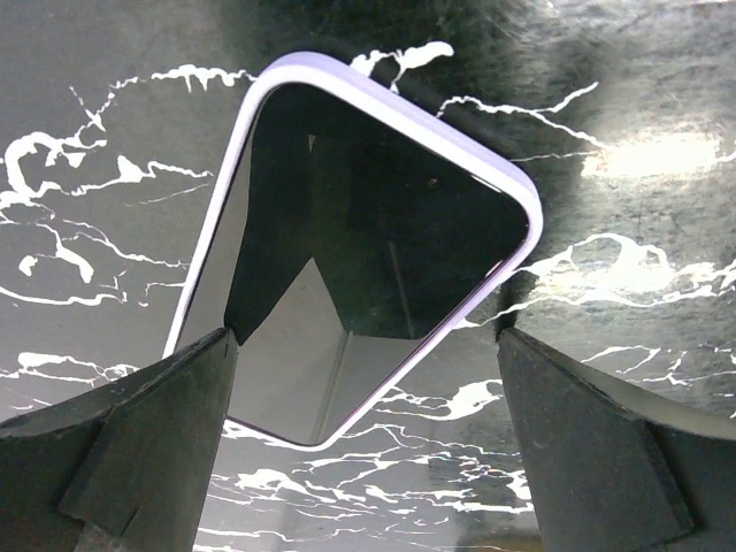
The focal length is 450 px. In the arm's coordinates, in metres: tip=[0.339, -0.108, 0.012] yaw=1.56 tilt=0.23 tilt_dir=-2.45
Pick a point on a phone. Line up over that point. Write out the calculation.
Phone: pixel (368, 242)
Where the gripper would land: (367, 339)
Gap right in the picture ~ 0.002 m
Gap up in the picture ~ 0.041 m
Picture right, in the arm's axes = (cos(yaw), sin(yaw)) = (cos(1.56), sin(1.56)) = (0.011, 1.000)
Picture up, in the arm's axes = (-sin(yaw), cos(yaw)) = (-1.000, 0.011)
Move = gap right * picture right + gap up * picture up = 0.002 * (0.011, 1.000) + 0.041 * (-1.000, 0.011) = (-0.041, 0.002) m
Target = tip + move = (0.339, -0.108) + (-0.041, 0.002) = (0.298, -0.106) m
Length of the move = sqrt((-0.041)**2 + 0.002**2) = 0.041 m
Lined up before the move (within 0.02 m)? 0.041 >= 0.02, so no
